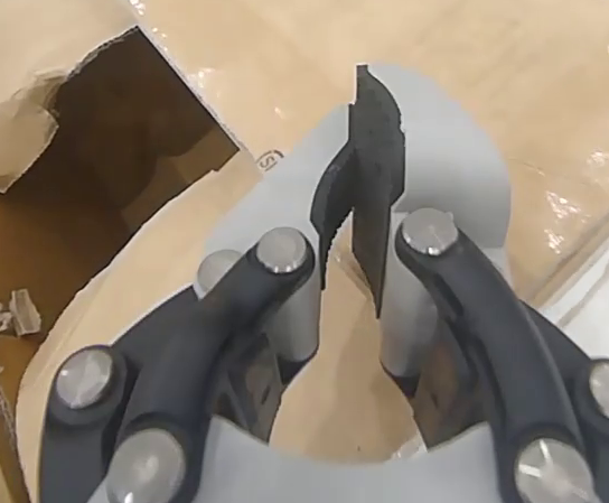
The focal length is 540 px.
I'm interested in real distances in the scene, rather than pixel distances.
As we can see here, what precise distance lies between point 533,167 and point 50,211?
251 mm

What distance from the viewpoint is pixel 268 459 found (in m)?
0.07

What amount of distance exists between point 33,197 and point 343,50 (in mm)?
199

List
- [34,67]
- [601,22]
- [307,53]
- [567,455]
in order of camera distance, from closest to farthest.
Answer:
[567,455]
[601,22]
[307,53]
[34,67]

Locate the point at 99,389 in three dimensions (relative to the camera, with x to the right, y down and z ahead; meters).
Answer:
(-0.027, 0.017, 0.079)

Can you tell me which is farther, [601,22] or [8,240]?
[8,240]

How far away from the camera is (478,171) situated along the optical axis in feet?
0.31

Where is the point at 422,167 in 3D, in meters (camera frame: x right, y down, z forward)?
(0.020, -0.014, 0.095)

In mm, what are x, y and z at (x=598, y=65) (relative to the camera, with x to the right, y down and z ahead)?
(84, -51, 139)

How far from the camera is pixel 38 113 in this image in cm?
24.8

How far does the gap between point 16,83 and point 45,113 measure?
1.8 cm

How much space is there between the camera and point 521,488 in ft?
0.20

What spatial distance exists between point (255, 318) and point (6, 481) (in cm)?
14.6

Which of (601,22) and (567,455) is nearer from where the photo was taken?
(567,455)

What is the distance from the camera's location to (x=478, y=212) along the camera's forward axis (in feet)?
0.31

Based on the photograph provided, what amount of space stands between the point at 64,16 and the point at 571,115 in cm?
22.7

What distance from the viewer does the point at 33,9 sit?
0.25m

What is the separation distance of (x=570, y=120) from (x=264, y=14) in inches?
4.52

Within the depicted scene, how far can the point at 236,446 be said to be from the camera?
0.234 feet

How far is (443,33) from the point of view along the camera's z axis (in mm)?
161

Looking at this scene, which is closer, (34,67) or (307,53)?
(307,53)

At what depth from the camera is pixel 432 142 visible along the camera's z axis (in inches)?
3.78

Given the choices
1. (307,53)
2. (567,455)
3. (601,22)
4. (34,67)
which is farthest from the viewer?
(34,67)
